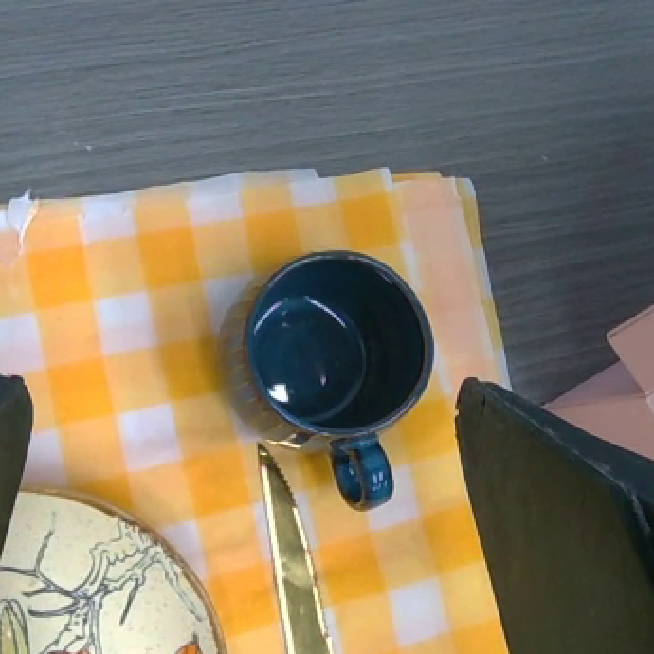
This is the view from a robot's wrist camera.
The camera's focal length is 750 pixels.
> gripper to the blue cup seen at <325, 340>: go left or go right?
Right, as far as I can tell.
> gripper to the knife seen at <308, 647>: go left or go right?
Right, as far as I can tell.
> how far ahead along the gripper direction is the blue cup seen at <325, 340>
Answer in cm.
Approximately 12.6 cm.
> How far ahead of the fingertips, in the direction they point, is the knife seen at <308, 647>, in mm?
That'd be 8 mm.
